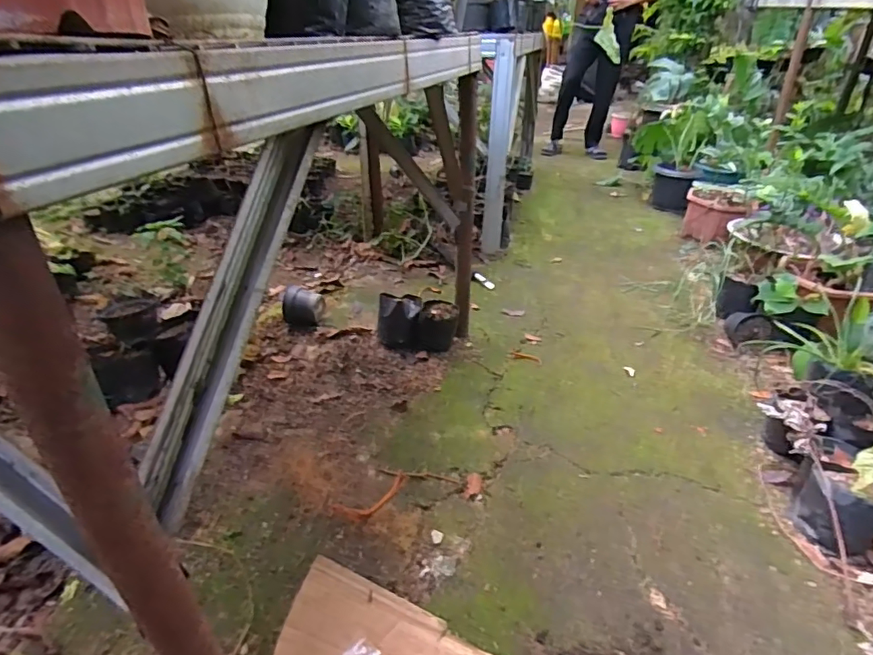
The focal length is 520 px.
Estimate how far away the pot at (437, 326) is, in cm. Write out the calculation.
Edges: (436, 299), (436, 353)
Real span ≈ 15.7 cm
Span in the image = 353 - 299 = 54 px
Depth = focal length · real span / span in the image = 520 · 15.7 / 54 = 151.2 cm
